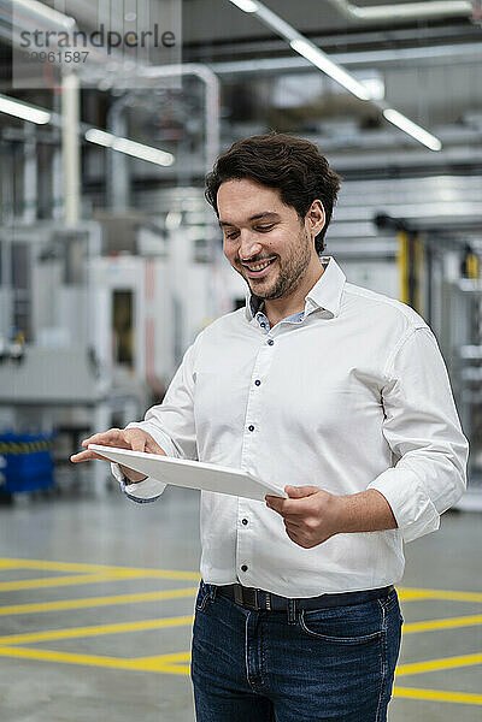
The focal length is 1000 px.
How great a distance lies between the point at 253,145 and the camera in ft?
4.91

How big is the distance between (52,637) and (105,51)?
7480 millimetres

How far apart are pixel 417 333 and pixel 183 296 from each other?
422 inches

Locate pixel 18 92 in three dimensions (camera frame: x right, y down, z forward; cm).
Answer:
(-269, -326, 1209)

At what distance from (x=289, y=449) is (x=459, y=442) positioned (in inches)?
10.0

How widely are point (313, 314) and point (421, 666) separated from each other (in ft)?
9.70

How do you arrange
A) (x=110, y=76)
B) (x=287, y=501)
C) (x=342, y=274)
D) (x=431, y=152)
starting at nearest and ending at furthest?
(x=287, y=501), (x=342, y=274), (x=110, y=76), (x=431, y=152)

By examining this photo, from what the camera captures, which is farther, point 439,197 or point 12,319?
point 439,197

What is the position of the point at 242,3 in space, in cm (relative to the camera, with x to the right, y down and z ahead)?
(1, -269, 749)

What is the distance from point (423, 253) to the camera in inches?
337

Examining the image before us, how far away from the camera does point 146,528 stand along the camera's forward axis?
729 cm

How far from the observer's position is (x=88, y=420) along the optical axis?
926 cm

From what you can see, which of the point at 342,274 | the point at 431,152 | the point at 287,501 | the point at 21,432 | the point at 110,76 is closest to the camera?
the point at 287,501

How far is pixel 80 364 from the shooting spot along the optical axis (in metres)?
8.87

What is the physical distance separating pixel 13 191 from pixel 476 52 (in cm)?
566

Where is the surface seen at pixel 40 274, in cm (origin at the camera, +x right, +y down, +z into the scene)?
(-197, -85, 982)

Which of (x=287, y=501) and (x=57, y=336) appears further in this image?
(x=57, y=336)

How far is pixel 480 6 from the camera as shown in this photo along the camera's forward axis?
7547 mm

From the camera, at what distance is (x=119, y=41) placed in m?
10.3

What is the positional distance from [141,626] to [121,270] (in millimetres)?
6387

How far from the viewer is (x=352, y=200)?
1504 cm

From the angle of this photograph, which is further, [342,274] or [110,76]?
[110,76]

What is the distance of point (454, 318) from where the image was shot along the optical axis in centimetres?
866
